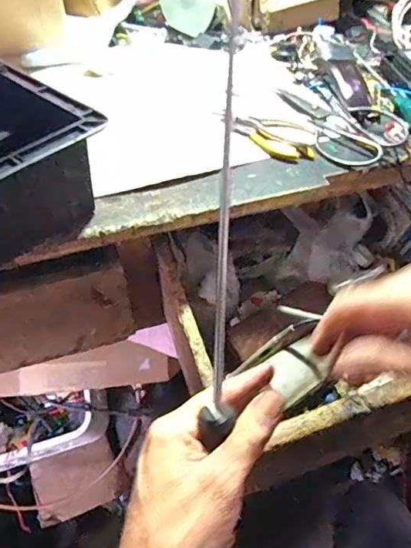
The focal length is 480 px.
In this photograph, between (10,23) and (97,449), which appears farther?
(97,449)

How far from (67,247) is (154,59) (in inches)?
14.69

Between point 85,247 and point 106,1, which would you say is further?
point 106,1

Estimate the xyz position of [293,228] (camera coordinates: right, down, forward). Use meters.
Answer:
(0.115, -0.061, 0.618)

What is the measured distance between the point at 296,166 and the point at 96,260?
24.5cm

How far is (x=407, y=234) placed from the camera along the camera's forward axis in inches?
25.37

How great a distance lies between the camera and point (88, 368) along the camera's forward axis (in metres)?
0.812

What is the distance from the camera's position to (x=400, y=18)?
69.8 cm

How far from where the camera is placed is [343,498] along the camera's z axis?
60.5 cm

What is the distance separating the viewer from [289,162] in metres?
0.534

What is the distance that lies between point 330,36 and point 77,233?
1.709 ft

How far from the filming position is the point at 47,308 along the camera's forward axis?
0.531 meters

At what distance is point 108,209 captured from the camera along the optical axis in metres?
0.475

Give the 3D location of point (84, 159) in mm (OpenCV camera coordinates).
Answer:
(-109, -104, 425)

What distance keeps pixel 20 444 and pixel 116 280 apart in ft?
1.612

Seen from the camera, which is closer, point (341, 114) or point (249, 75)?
point (341, 114)

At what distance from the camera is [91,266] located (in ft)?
1.676

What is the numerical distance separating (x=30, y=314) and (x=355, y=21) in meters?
0.670

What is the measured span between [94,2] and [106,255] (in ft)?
1.538

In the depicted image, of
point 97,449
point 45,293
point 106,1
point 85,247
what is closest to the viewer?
point 85,247

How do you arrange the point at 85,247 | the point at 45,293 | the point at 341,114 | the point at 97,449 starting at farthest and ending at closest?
1. the point at 97,449
2. the point at 341,114
3. the point at 45,293
4. the point at 85,247

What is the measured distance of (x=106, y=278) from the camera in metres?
0.527

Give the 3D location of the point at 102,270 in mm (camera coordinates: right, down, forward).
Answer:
(-112, -5, 518)
